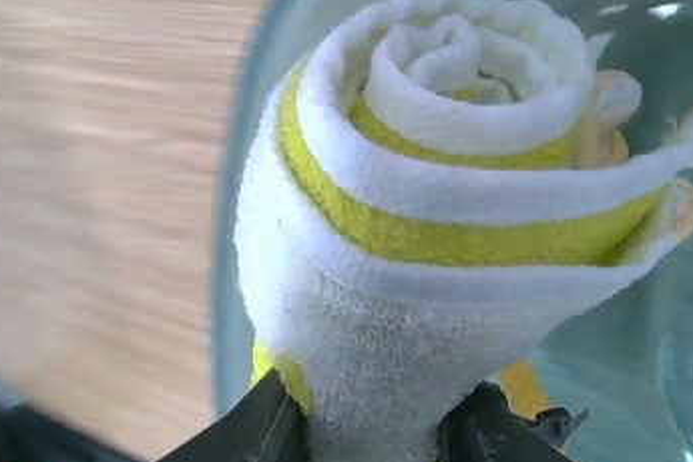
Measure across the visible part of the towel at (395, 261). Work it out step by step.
True span ≈ 4.6 cm
Opposite edges: (247, 158), (528, 354)
Span in the image = √((528 − 247)² + (354 − 158)²) = 343 px
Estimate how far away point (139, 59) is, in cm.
27.6
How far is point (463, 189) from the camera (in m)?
0.091
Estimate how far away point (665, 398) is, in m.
0.228
